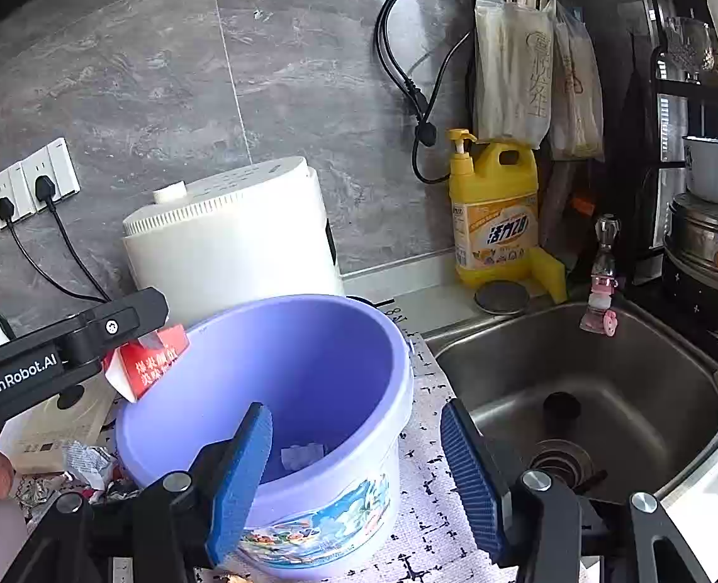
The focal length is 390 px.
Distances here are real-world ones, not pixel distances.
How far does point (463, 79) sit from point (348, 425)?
1.658ft

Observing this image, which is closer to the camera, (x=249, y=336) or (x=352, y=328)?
(x=352, y=328)

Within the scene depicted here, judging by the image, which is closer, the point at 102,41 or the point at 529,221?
the point at 102,41

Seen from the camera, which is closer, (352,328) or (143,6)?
(352,328)

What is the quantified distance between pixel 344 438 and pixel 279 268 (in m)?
0.16

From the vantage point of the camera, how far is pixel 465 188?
51.1cm

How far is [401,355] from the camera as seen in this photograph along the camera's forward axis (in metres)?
0.22

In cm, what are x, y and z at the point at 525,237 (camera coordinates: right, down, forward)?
(25.8, -8.5, 55.6)

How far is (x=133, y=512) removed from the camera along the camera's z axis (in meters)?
0.06

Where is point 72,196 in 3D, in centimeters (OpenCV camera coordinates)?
(-41.9, -14.5, 44.0)

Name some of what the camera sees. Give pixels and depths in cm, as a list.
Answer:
- whole sink (575, 380): 52.5 cm

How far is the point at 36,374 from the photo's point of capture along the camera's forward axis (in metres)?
0.08

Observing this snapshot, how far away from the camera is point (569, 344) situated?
52.0 centimetres

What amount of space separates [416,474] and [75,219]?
56.5 cm

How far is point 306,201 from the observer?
13.14 inches

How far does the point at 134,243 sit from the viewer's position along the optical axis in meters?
0.30

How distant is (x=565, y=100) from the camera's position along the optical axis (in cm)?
47.1

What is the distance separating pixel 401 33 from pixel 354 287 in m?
0.40
